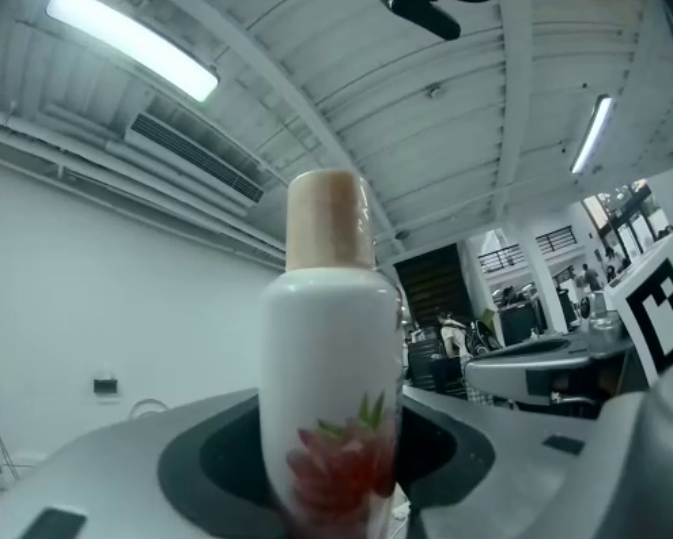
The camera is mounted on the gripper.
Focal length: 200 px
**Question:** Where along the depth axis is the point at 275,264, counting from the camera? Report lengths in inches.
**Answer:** 113.4 inches.

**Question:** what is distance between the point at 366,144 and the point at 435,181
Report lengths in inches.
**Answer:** 44.8 inches.

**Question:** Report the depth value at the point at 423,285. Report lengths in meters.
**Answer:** 4.447 meters.

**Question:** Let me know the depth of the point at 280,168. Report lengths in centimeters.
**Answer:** 192.0 centimeters.

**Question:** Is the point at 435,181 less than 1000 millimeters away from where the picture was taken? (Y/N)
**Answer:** N.

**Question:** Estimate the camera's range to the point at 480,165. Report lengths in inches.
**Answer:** 85.5 inches.

